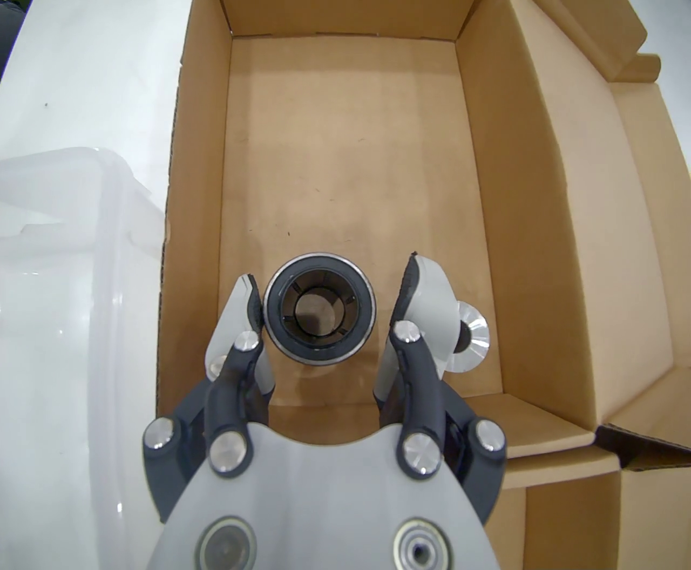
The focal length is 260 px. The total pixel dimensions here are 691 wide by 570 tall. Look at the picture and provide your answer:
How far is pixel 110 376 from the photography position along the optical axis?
85 mm

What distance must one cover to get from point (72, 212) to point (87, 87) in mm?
171

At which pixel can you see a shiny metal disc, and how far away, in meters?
(475, 334), 0.136 meters

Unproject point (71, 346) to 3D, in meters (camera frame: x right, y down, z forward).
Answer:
(-0.194, 0.054, 0.177)

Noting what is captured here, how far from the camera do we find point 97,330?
0.286ft

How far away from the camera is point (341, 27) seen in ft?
0.70

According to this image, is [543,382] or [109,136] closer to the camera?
[543,382]

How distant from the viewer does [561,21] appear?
0.19m

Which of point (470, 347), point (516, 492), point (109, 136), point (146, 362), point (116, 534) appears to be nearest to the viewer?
point (116, 534)

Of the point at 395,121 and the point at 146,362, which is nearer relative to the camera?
the point at 146,362

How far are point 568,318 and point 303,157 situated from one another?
206 millimetres

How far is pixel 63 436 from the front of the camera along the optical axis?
0.17 m

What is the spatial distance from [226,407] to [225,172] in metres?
0.18

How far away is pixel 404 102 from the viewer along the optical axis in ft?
0.70

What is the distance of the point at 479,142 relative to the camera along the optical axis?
20.2 cm

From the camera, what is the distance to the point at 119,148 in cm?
20.3

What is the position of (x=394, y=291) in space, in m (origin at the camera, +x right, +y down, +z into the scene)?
(0.042, 0.013, 0.190)

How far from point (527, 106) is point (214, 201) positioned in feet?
0.72
